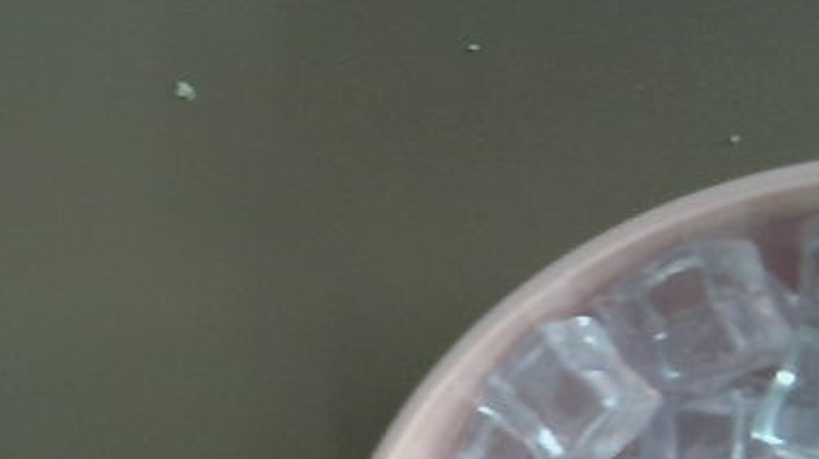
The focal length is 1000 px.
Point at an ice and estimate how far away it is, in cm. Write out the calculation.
Pixel: (567, 393)
Endpoints: (520, 346), (626, 444)
Apparent size = √((626 − 520)² + (444 − 346)²) = 144 px
Actual size ≈ 2.8 cm
Distance = focal length × actual size / apparent size = 1000 × 2.8 / 144 = 19.4 cm
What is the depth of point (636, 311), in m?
0.192
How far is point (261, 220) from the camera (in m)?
0.287
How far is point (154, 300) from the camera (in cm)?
29.9
